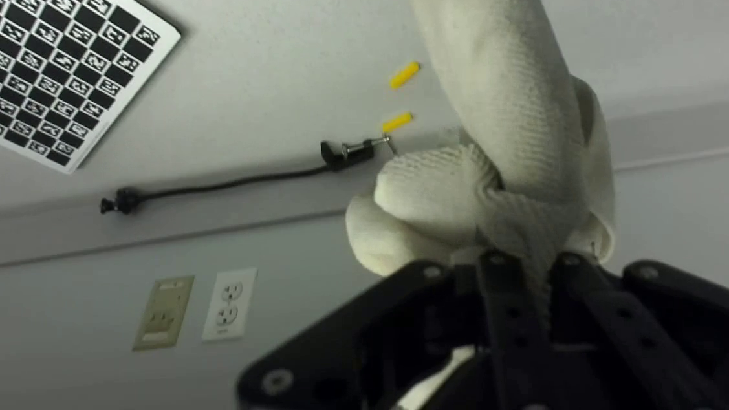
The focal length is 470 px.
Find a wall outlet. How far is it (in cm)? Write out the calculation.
Pixel: (231, 297)
Edge pixels: (222, 338), (236, 270)
Size in the image = √((236 − 222)² + (338 − 270)²) = 69 px
Actual size ≈ 11.2 cm
Distance = focal length × actual size / size in the image = 470 × 11.2 / 69 = 76.3 cm
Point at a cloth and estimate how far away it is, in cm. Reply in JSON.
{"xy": [510, 191], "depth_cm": 14.5}
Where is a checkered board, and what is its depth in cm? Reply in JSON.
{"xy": [87, 43], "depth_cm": 63.7}
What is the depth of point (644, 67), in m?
0.713
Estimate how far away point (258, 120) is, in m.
0.771
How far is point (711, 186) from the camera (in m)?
0.707
